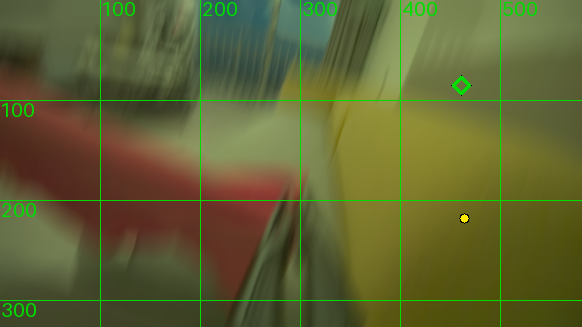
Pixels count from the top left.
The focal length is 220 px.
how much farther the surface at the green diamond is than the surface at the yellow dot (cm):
53.3
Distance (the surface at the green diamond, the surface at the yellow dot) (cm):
78.8
